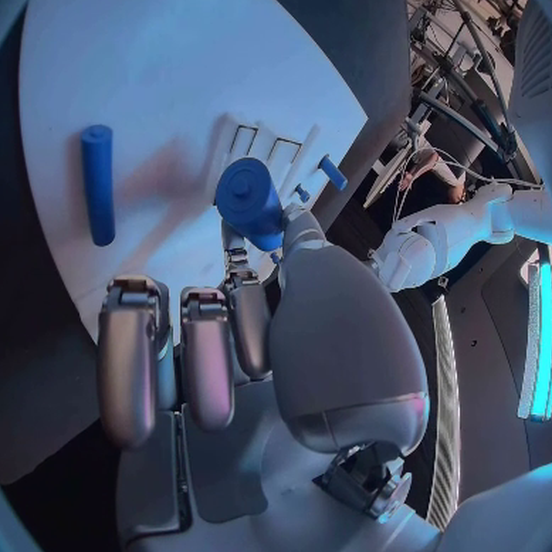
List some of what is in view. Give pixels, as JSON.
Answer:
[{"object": "longer blue rod", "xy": [95, 183]}]

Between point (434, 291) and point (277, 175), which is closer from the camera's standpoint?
point (277, 175)

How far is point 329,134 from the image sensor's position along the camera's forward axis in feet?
0.69

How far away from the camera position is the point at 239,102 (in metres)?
0.10

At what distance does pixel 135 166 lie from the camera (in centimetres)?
8.3

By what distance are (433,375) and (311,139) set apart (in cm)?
240.8

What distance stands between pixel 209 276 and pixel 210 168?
0.458 ft

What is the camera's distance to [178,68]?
0.06 metres

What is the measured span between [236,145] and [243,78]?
3.6 centimetres

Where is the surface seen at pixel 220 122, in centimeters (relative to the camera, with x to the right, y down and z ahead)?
(-3.6, -7.9, 10.5)

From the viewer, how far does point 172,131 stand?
0.282 feet

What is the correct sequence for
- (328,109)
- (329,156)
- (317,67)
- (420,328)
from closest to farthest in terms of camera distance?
(317,67)
(328,109)
(329,156)
(420,328)

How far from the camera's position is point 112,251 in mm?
104

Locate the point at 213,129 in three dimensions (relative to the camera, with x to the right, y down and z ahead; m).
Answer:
(-0.040, -0.075, 0.105)

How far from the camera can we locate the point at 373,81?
0.628ft

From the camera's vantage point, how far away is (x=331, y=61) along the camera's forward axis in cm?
12.3

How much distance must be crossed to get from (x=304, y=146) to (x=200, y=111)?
131 mm

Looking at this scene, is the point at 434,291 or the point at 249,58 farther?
the point at 434,291
